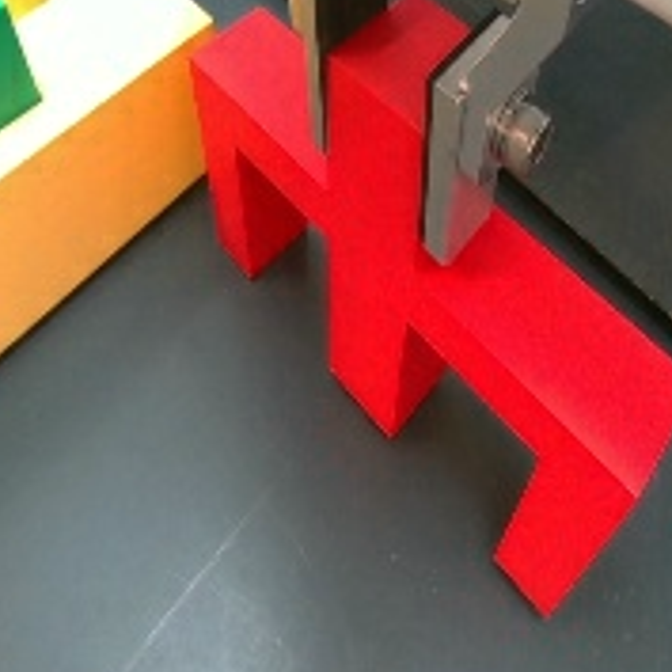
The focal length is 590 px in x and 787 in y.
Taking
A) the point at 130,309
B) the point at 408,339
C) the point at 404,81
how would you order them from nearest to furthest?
the point at 404,81 → the point at 408,339 → the point at 130,309

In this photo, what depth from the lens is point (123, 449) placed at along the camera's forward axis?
0.20 m

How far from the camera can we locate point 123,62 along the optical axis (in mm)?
199

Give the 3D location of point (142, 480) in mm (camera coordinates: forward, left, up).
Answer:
(198, 63, -35)

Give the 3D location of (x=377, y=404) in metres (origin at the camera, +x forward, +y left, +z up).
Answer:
(0.200, -0.014, -0.017)

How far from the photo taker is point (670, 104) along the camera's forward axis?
21.2 centimetres

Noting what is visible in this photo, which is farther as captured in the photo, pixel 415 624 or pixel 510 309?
pixel 415 624

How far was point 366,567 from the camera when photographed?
18.8cm

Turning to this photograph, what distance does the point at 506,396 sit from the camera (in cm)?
14.5

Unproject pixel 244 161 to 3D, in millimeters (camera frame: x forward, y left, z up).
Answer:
(201, 31, 45)

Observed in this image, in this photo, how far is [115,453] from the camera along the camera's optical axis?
0.20 metres

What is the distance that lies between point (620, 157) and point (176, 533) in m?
0.19

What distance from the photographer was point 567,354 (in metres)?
0.14

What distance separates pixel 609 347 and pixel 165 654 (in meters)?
0.14

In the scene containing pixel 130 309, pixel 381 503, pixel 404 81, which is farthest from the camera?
pixel 130 309

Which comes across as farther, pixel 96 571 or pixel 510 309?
pixel 96 571

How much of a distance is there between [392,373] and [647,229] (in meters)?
0.11

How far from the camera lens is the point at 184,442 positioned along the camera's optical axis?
0.20m

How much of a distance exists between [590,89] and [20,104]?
0.669 ft

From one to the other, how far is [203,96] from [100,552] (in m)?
0.11

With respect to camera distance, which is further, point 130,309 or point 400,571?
point 130,309

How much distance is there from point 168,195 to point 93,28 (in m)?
0.05

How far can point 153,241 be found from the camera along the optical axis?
0.778 ft
